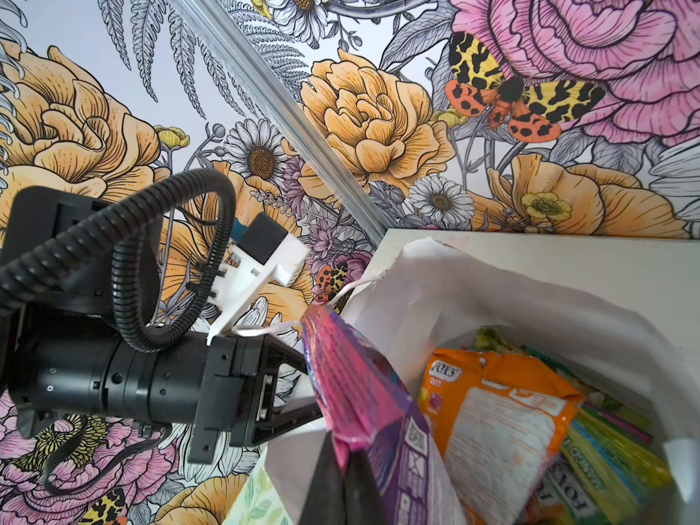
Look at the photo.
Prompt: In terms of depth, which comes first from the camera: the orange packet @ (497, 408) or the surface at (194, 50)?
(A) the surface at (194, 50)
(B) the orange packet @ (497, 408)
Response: B

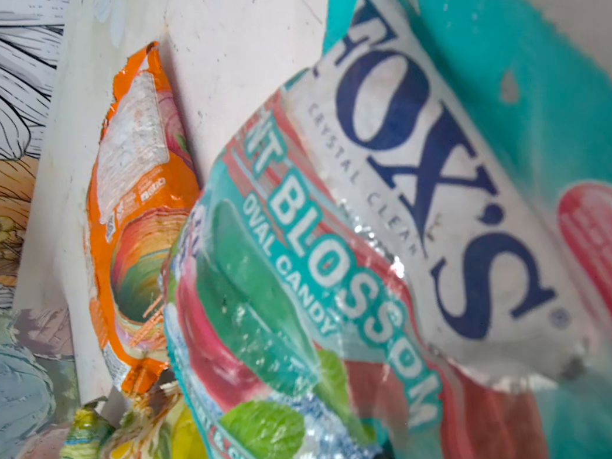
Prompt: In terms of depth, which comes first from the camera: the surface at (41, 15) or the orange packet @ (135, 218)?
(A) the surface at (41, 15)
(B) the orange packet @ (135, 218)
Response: B

